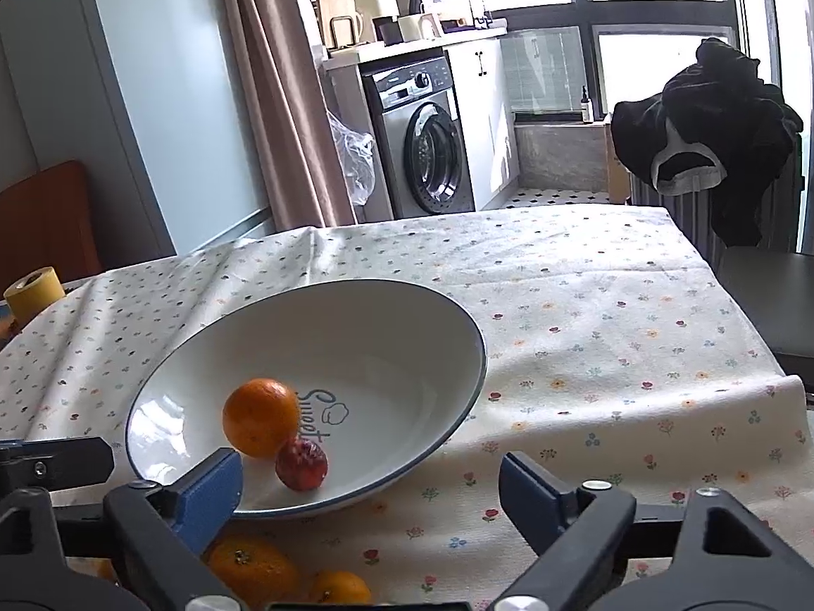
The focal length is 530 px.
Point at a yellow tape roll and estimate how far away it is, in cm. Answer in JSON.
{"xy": [35, 292], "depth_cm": 57.5}
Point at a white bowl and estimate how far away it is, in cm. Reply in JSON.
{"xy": [410, 325], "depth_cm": 32.8}
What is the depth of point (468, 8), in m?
2.299
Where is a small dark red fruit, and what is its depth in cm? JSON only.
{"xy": [303, 464], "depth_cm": 24.6}
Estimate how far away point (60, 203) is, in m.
1.087
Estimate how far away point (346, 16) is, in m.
1.604
